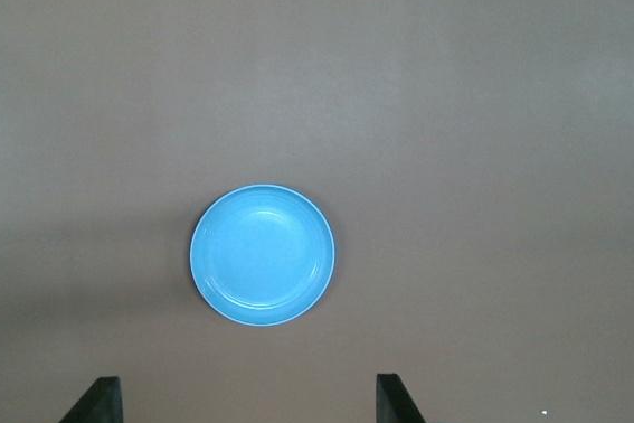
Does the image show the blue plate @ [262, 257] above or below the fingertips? Above
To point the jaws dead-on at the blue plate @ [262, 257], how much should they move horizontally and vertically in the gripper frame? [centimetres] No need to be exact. Left 1 cm, down 4 cm
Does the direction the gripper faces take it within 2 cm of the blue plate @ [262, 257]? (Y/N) N
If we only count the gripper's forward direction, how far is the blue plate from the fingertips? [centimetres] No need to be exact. About 44 cm
